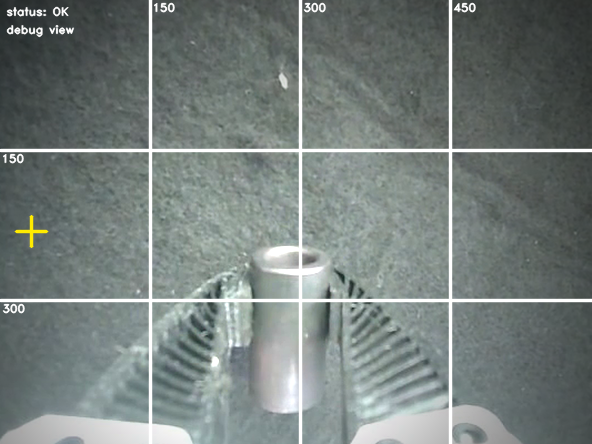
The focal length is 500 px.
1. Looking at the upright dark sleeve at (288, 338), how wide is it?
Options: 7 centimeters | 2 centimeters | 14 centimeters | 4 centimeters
2 centimeters
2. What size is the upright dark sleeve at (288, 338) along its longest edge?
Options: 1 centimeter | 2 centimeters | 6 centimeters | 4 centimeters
4 centimeters
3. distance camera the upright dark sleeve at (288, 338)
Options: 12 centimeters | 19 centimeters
12 centimeters
